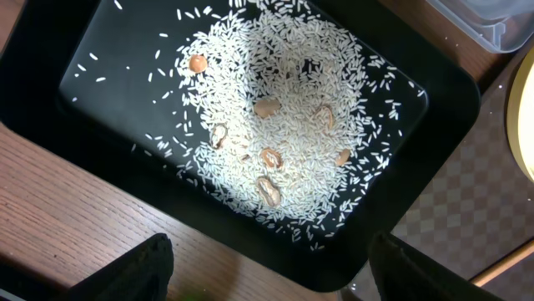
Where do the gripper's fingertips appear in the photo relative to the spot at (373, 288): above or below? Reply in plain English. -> The gripper's fingertips appear above the spot at (373, 288) in the photo.
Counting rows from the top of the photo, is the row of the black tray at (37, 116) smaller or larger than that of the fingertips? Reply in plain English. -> The row number is smaller for the black tray at (37, 116).
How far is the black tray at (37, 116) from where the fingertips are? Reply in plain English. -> approx 18.6 centimeters
